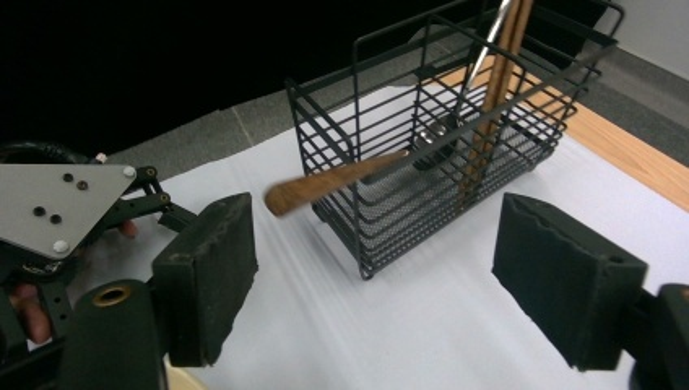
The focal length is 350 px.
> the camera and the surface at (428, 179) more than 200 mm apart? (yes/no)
yes
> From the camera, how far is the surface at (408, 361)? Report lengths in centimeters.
roughly 23.2 cm
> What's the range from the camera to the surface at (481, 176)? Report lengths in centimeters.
roughly 26.7 cm
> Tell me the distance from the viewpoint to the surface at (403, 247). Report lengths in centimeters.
roughly 26.2 cm
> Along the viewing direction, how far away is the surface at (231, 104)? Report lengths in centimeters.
roughly 120.6 cm
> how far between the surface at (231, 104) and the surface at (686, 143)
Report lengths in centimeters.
roughly 157.4 cm
